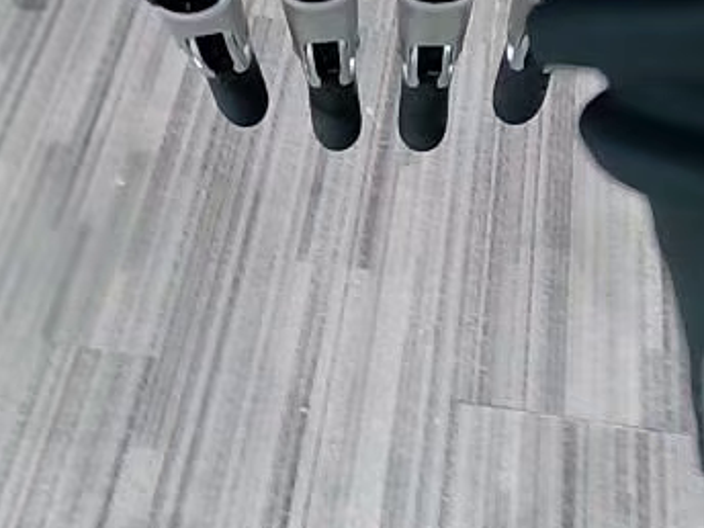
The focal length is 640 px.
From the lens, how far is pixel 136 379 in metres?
0.670

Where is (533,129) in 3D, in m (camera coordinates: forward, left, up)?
(0.726, -0.210, 0.156)

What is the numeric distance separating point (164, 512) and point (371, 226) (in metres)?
0.345

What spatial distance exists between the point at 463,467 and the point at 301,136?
0.405 meters

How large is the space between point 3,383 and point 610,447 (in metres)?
0.605

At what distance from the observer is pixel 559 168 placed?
704mm

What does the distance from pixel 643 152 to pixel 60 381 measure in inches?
27.88

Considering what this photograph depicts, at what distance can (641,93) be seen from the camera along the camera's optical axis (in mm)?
58

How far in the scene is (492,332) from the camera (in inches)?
25.54

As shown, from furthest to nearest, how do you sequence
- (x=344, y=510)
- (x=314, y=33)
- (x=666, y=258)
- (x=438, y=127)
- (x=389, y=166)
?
(x=389, y=166) → (x=344, y=510) → (x=438, y=127) → (x=314, y=33) → (x=666, y=258)

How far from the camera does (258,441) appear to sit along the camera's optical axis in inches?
24.96

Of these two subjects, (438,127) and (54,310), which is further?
(54,310)

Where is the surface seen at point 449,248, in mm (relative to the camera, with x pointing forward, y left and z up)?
(684, -105, 17)

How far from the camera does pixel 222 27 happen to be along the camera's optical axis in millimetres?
142

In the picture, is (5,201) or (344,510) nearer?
(344,510)

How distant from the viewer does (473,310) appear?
659mm

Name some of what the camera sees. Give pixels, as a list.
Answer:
- striped grey floor (134, 381)

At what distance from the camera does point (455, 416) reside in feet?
2.046
